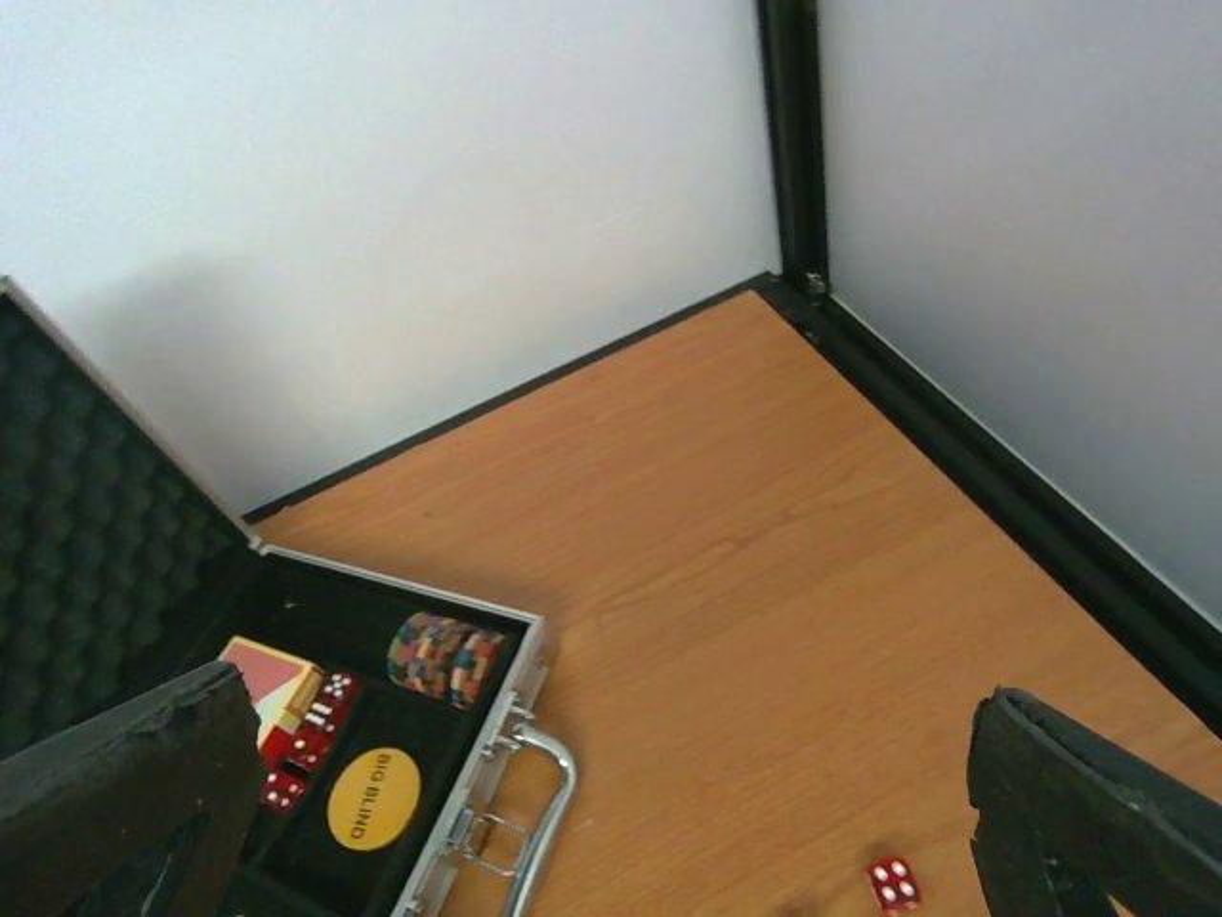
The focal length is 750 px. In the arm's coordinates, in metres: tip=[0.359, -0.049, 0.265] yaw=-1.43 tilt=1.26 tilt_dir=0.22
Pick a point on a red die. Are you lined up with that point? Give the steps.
Red die: pixel (892, 879)
Where the gripper would land, going straight down: below the picture
Error right in the picture ≈ 0.044 m
Error up in the picture ≈ 0.036 m
Picture right, in the arm's axes = (cos(yaw), sin(yaw)) = (cos(-1.43), sin(-1.43)) = (0.140, -0.990)
Picture up, in the arm's axes = (-sin(yaw), cos(yaw)) = (0.990, 0.140)
Move = error right × picture right + error up × picture up = 0.044 × (0.140, -0.990) + 0.036 × (0.990, 0.140) = (0.042, -0.039) m
Target = tip + move = (0.359, -0.049) + (0.042, -0.039) = (0.401, -0.088) m
Distance to move = √(0.042² + (-0.039)²) = 0.057 m
Lined up (within 0.02 m)? 0.057 ≥ 0.02, so no
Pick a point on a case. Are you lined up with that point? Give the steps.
Case: pixel (134, 577)
Where the gripper would land, going straight down: below the picture
Error right in the picture ≈ -0.320 m
Error up in the picture ≈ 0.187 m
Picture right, in the arm's axes = (cos(yaw), sin(yaw)) = (cos(-1.43), sin(-1.43)) = (0.140, -0.990)
Picture up, in the arm's axes = (-sin(yaw), cos(yaw)) = (0.990, 0.140)
Move = error right × picture right + error up × picture up = -0.320 × (0.140, -0.990) + 0.187 × (0.990, 0.140) = (0.140, 0.343) m
Target = tip + move = (0.359, -0.049) + (0.140, 0.343) = (0.499, 0.294) m
Distance to move = √(0.140² + 0.343²) = 0.370 m
Lined up (within 0.02 m)? 0.370 ≥ 0.02, so no
